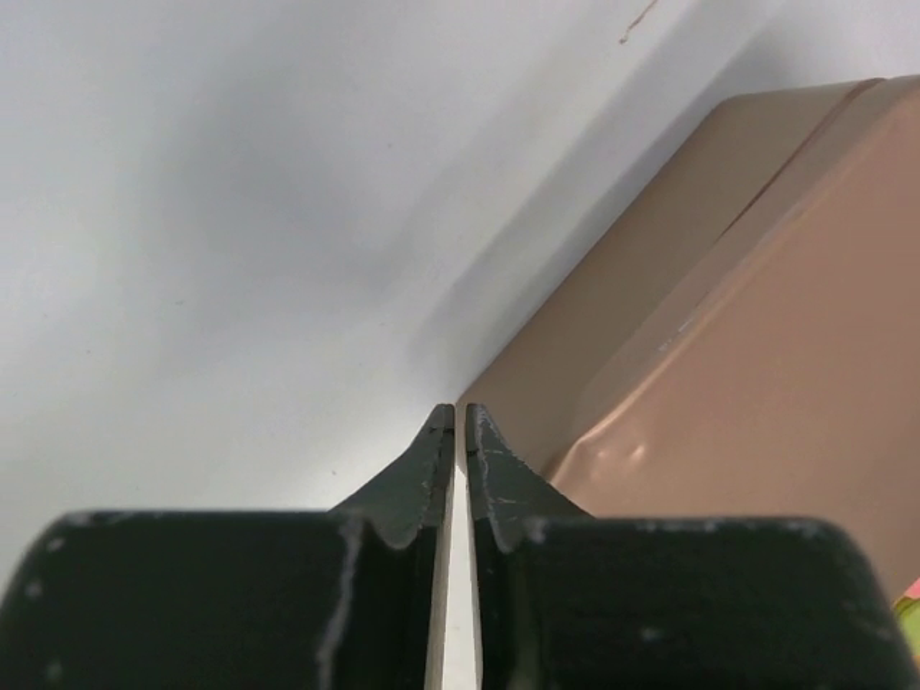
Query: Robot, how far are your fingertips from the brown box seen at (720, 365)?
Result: 7.4cm away.
